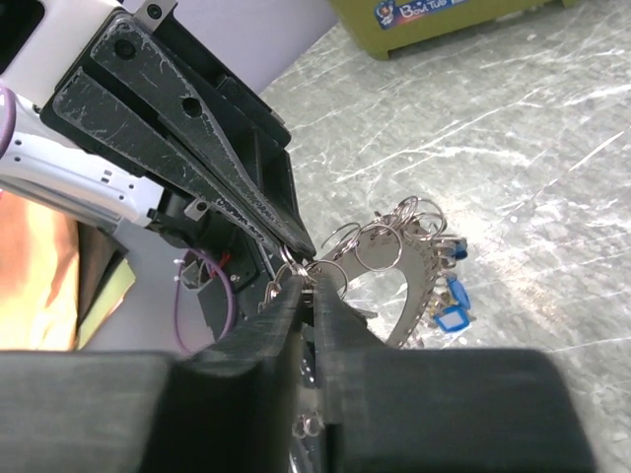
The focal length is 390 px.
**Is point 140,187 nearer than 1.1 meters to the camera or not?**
yes

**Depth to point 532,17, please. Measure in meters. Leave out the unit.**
0.505

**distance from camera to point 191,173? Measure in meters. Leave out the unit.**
0.168

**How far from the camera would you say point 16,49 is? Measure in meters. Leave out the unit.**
0.152

